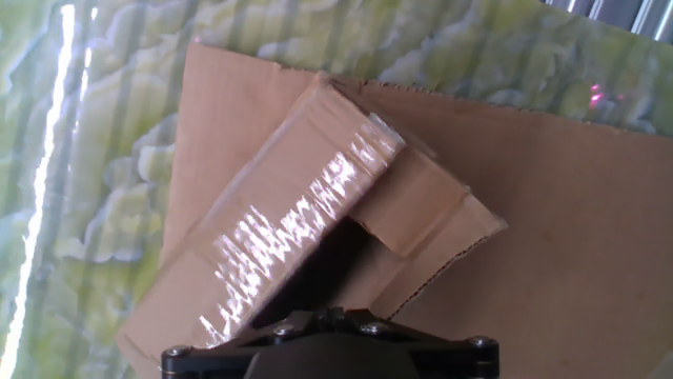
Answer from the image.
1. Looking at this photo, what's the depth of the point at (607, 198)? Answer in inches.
Close to 16.5 in.
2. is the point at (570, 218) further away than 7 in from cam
yes
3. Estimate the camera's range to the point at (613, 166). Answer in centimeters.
41.3 cm, roughly.
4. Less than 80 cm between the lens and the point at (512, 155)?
yes
